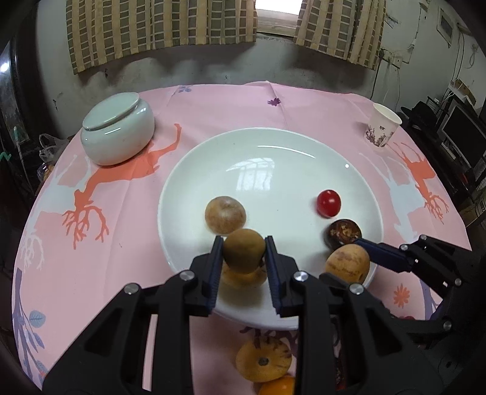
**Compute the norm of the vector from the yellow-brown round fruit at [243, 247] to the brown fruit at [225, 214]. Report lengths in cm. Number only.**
7.2

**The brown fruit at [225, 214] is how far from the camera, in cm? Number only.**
17.5

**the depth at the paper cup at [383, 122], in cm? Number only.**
26.6

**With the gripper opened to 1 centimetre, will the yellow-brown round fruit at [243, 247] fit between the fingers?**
No.

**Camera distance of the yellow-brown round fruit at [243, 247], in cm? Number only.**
10.7

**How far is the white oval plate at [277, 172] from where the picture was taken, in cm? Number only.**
24.8

